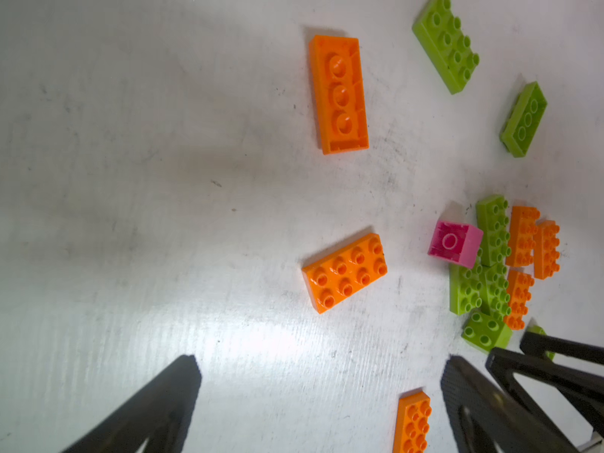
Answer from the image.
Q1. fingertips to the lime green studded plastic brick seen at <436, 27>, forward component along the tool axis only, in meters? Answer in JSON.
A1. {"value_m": 0.168}

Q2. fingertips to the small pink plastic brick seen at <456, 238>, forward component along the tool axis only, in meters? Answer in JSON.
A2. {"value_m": 0.123}

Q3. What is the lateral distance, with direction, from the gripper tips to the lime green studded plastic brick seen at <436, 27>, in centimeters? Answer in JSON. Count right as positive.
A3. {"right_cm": 8.6}

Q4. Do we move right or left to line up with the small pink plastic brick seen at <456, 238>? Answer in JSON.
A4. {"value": "right"}

